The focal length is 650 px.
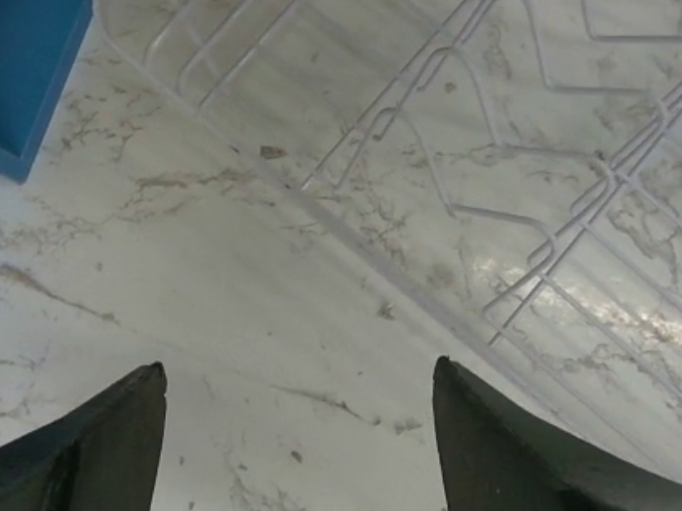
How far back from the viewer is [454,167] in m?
0.330

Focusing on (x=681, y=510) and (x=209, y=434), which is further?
(x=209, y=434)

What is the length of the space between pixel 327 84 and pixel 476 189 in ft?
0.308

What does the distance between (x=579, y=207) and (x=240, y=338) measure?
181 mm

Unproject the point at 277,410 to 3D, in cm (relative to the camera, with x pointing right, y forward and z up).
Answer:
(-3.2, 31.9, -7.8)

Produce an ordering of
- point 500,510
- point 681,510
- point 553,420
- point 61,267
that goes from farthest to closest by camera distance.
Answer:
point 61,267, point 553,420, point 500,510, point 681,510

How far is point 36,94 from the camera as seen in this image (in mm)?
334

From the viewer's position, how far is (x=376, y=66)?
0.339 metres

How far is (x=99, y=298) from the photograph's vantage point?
13.01 inches

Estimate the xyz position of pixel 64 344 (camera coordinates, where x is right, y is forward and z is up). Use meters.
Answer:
(-0.146, 0.328, -0.047)

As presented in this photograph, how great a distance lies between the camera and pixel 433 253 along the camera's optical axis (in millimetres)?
325

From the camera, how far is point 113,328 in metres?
0.328

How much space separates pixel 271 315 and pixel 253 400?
4.4 centimetres

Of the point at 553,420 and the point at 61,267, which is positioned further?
the point at 61,267

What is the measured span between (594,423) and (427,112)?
0.572 ft

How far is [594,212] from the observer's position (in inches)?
12.76

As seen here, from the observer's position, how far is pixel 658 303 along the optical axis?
317 mm

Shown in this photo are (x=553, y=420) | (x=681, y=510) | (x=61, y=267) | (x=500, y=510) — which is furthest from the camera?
(x=61, y=267)

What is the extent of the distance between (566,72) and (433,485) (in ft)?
0.709

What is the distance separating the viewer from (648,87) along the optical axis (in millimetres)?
331

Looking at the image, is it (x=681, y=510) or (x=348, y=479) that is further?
(x=348, y=479)

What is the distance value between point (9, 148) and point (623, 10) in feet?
1.055

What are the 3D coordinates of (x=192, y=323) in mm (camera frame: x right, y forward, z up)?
(-77, 327, -35)
